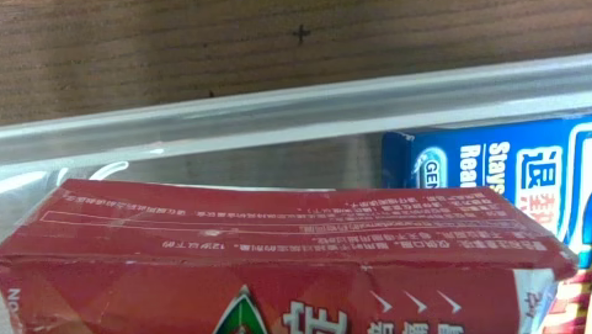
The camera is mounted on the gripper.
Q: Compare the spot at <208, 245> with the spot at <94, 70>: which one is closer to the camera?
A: Looking at the spot at <208, 245> and the spot at <94, 70>, what sits nearer the lens is the spot at <208, 245>.
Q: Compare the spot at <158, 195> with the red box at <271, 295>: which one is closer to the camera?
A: Looking at the spot at <158, 195> and the red box at <271, 295>, what sits nearer the lens is the red box at <271, 295>.
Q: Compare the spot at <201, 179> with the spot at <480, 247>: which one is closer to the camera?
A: Looking at the spot at <201, 179> and the spot at <480, 247>, what sits nearer the lens is the spot at <480, 247>.
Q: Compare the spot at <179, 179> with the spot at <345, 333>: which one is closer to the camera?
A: Looking at the spot at <179, 179> and the spot at <345, 333>, what sits nearer the lens is the spot at <345, 333>.
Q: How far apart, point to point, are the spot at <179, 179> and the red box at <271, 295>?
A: The spot at <179, 179> and the red box at <271, 295> are 96 millimetres apart.
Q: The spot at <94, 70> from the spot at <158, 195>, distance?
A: Straight-line distance, the spot at <94, 70> to the spot at <158, 195>: 82 millimetres.
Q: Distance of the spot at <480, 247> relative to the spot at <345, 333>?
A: The real-world distance between the spot at <345, 333> and the spot at <480, 247> is approximately 25 millimetres.
